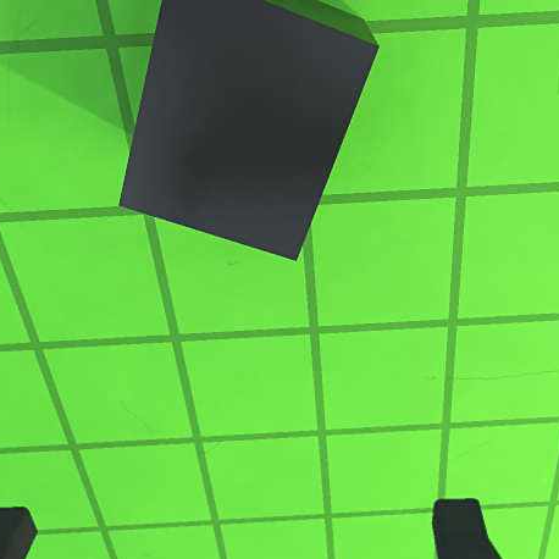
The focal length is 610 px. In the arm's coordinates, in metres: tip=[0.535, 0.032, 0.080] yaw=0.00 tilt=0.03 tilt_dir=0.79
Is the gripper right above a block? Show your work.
Block: at (245, 116)
Where the gripper would land: (269, 235)
Error right in the picture: about 0.001 m
Error up in the picture: about 0.057 m
Picture right, in the arm's axes = (cos(yaw), sin(yaw)) = (cos(0.00), sin(0.00)) = (1.000, 0.000)
Picture up, in the arm's axes = (-sin(yaw), cos(yaw)) = (0.000, 1.000)
Move = error right * picture right + error up * picture up = 0.001 * (1.000, 0.000) + 0.057 * (0.000, 1.000) = (0.001, 0.057) m
New position = tip + move = (0.535, 0.032) + (0.001, 0.057) = (0.536, 0.089) m
Length of the move = sqrt(0.001^2 + 0.057^2) = 0.057 m
Lined up (within 0.02 m)? 0.057 >= 0.02, so no
